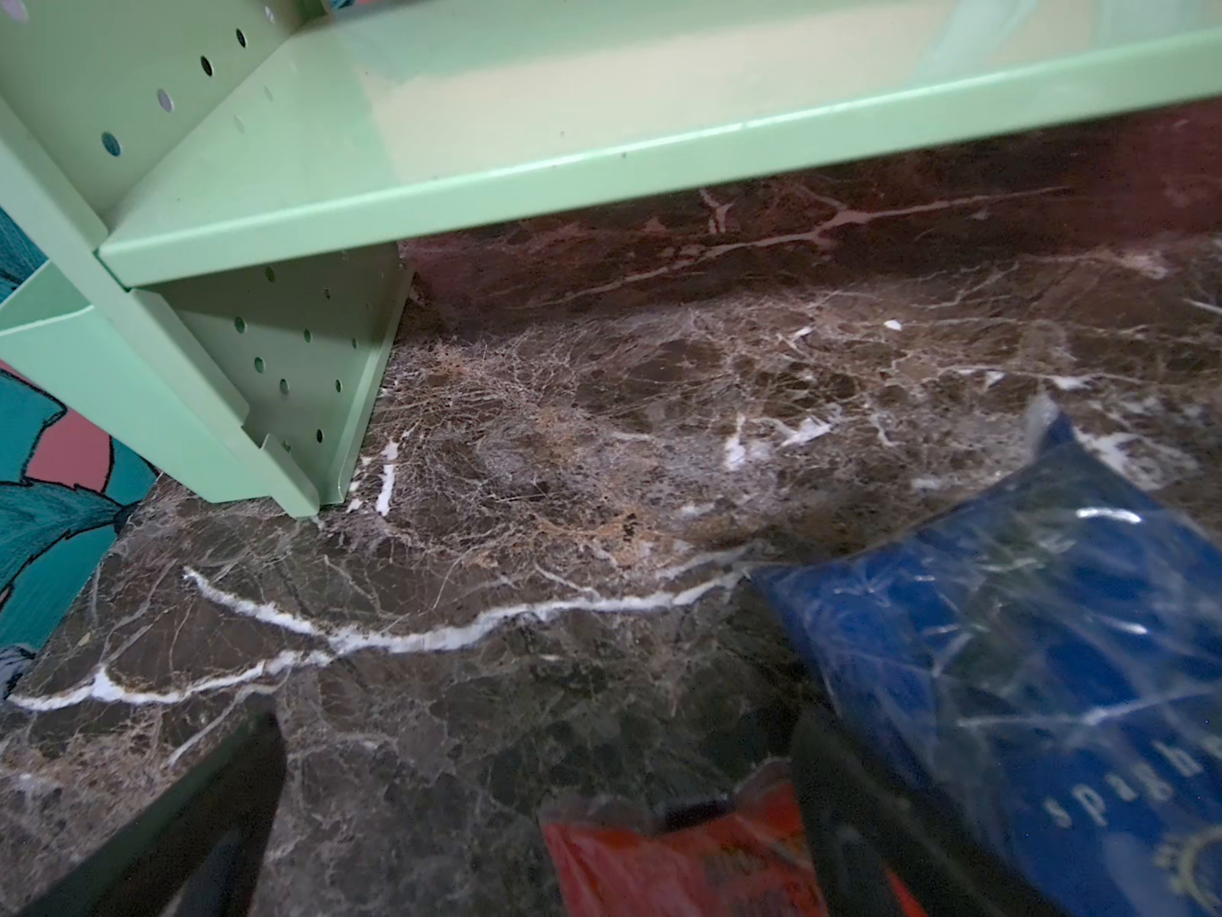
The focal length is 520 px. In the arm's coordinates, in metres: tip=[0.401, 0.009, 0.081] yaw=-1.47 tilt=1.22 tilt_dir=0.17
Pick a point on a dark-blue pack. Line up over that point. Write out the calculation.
Dark-blue pack: pixel (1054, 675)
Where the gripper would land: (578, 814)
Error right in the picture ≈ 0.097 m
Error up in the picture ≈ 0.008 m
Picture right, in the arm's axes = (cos(yaw), sin(yaw)) = (cos(-1.47), sin(-1.47)) = (0.101, -0.995)
Picture up, in the arm's axes = (-sin(yaw), cos(yaw)) = (0.995, 0.101)
Move = error right × picture right + error up × picture up = 0.097 × (0.101, -0.995) + 0.008 × (0.995, 0.101) = (0.018, -0.096) m
Target = tip + move = (0.401, 0.009) + (0.018, -0.096) = (0.419, -0.087) m
Length of the move = √(0.018² + (-0.096)²) = 0.098 m
Lined up to begin with (within 0.02 m)? 0.098 ≥ 0.02, so no
